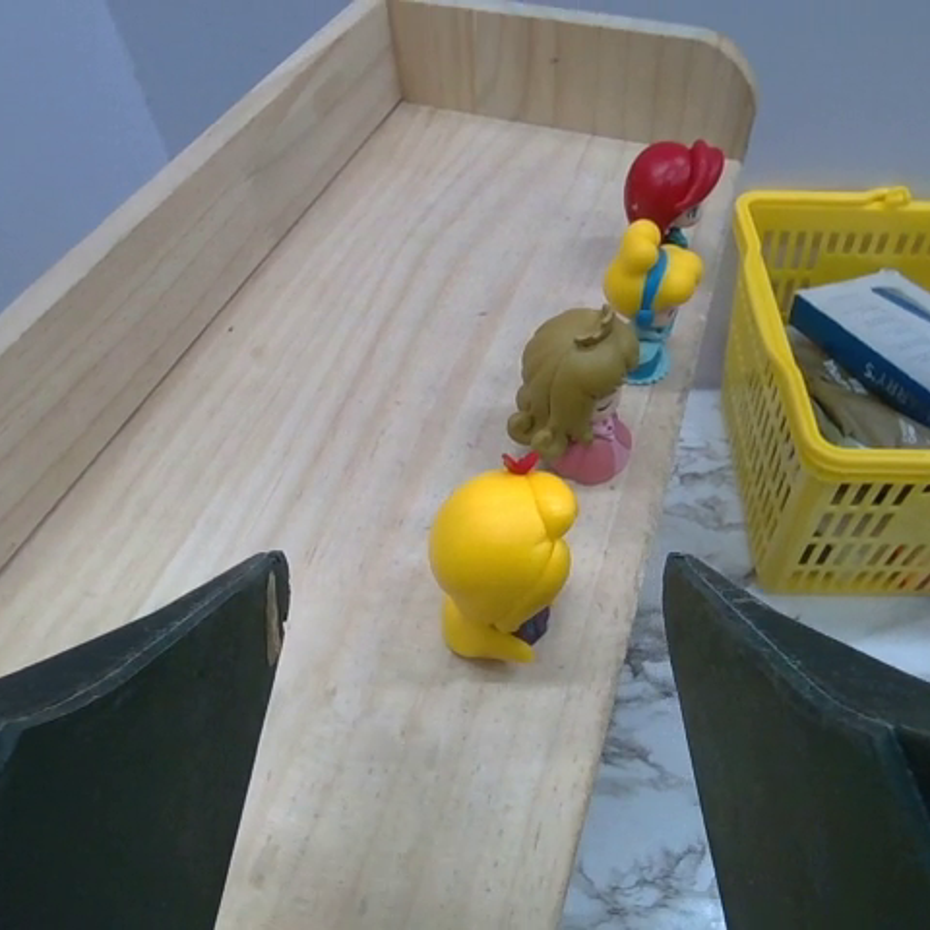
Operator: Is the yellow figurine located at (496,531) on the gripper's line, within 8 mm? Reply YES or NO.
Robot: NO
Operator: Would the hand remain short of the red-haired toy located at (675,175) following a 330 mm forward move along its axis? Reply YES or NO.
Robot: NO
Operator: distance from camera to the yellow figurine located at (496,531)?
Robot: 177 mm
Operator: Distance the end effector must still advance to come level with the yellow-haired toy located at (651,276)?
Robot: 127 mm
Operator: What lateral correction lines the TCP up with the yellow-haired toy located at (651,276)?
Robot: right: 54 mm
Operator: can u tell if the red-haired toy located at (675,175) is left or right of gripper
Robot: right
